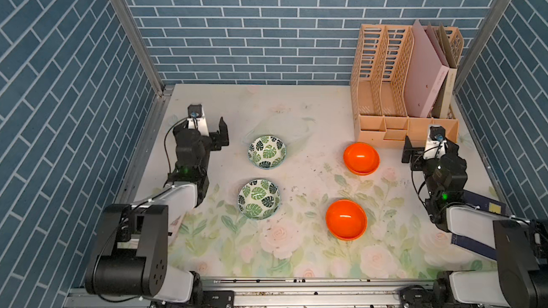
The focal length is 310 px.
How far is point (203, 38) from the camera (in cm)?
110.1
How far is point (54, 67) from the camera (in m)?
0.725
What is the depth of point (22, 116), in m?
0.637
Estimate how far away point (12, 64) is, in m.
0.610
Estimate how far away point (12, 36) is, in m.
0.611
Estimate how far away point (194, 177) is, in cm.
71.0
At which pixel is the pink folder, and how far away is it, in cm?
(429, 69), 87.5 cm
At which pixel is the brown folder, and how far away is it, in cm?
(444, 99), 95.7 cm
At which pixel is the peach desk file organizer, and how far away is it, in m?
(456, 39), 1.045 m
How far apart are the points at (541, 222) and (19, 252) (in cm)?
96.7
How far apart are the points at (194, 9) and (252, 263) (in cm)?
79.3
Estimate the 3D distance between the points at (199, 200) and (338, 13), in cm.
71.2
